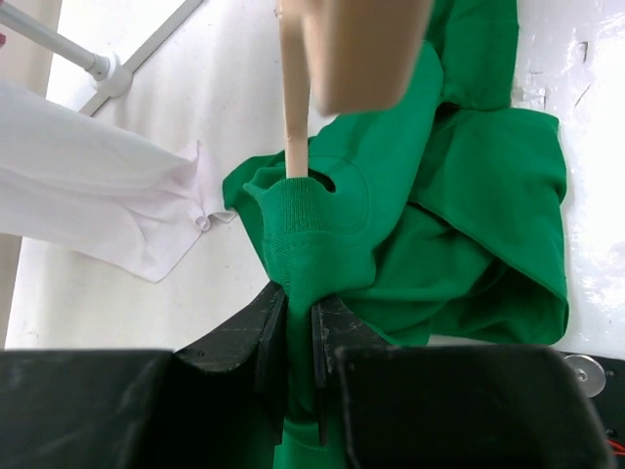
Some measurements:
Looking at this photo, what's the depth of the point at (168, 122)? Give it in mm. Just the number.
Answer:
499
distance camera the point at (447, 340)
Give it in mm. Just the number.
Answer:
317
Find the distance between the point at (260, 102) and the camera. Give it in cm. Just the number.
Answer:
43.8
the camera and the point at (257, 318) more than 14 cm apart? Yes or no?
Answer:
No
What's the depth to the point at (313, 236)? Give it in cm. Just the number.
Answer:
12.4
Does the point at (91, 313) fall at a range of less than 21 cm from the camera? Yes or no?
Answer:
No
